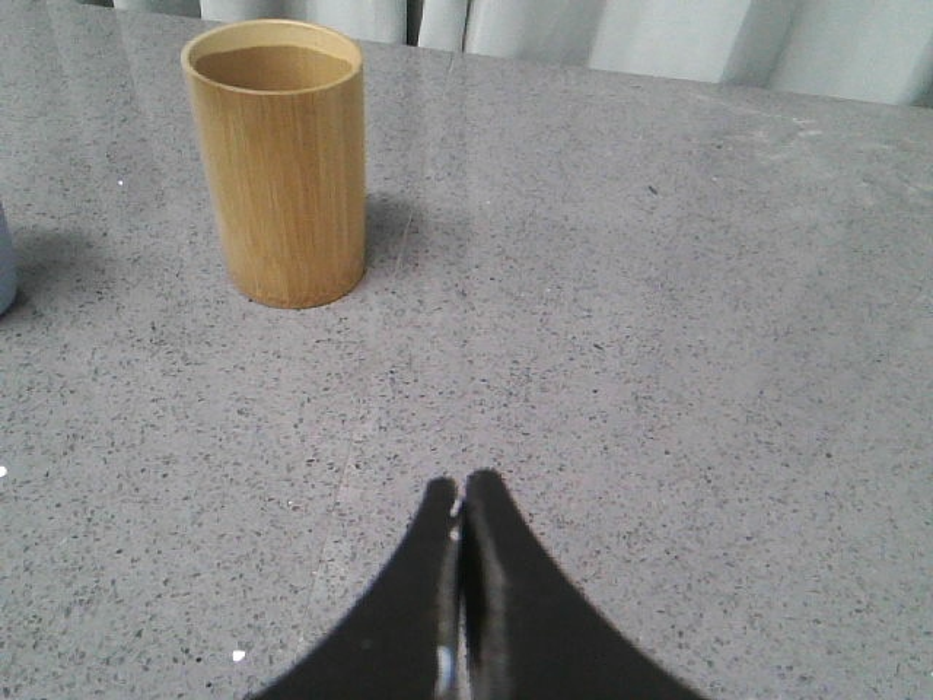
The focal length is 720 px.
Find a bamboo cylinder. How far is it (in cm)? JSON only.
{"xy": [296, 188], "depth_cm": 34.5}
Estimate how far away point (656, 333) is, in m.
0.415
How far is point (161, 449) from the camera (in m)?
0.332
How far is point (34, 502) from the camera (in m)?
0.308
